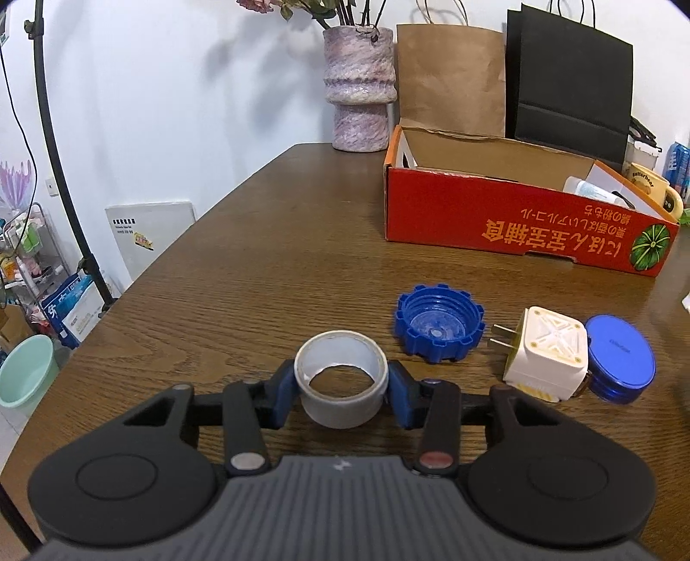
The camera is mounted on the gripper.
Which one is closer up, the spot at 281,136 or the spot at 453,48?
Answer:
the spot at 453,48
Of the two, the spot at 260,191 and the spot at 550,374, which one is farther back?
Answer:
the spot at 260,191
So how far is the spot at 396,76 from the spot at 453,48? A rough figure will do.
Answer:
~13 centimeters
